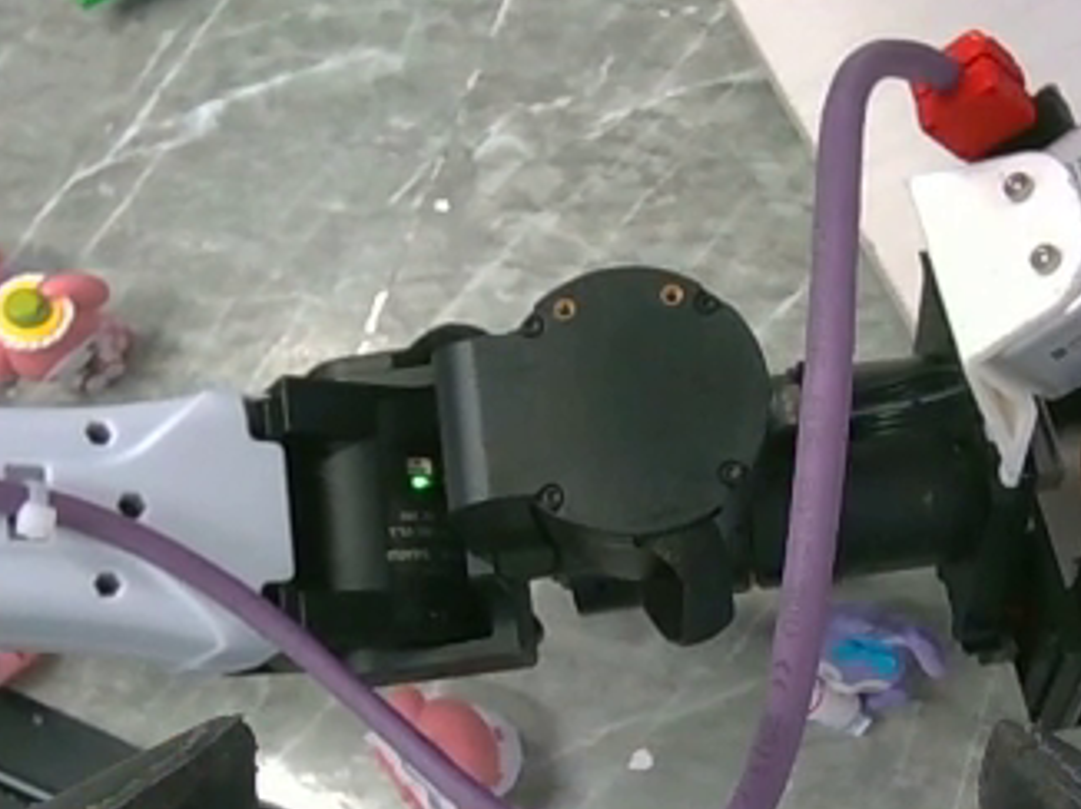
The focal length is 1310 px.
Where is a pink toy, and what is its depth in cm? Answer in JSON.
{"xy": [48, 326], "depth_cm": 51.1}
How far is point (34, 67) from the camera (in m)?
0.590
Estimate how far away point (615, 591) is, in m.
0.336
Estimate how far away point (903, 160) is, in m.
0.444
